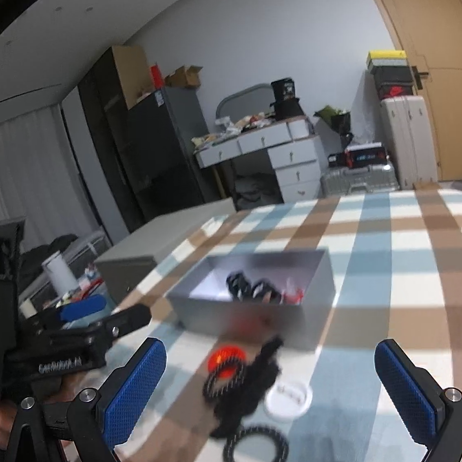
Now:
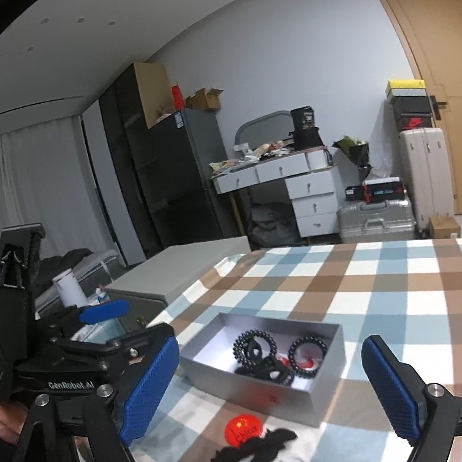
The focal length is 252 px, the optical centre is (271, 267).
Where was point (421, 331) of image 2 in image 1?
[407, 262]
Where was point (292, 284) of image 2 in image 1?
[279, 234]
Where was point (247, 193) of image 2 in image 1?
[230, 165]
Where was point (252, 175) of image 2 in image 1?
[234, 147]
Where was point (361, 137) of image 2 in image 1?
[343, 106]
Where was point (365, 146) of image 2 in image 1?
[347, 115]
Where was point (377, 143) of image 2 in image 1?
[359, 112]
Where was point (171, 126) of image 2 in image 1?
[152, 105]
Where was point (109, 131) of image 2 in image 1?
[89, 115]
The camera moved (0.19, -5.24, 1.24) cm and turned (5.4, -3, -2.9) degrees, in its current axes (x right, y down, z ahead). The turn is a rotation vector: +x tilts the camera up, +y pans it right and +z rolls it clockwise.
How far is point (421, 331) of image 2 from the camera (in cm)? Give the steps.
In image 1: (407, 262)
Lens distortion: too large to triangulate
Depth by eye ~ 28.5 cm
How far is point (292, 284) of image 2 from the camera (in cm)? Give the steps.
In image 1: (279, 234)
Lens distortion: small
Corrected for the turn = (279, 234) rotated by (-5.4, 3, 2.9) degrees = (293, 259)
Disparity in y = 259 - 284 = -25 px
Pixels from centre = 259 - 267 = -8 px
Depth = (focal length * move down - pixels from centre * move ahead) / disparity = (252 * (-5.24) - (-8) * 1.24) / (-25) = (-1320.48 - (-9.92)) / (-25) = -1310.56 / (-25) = 52.4 cm
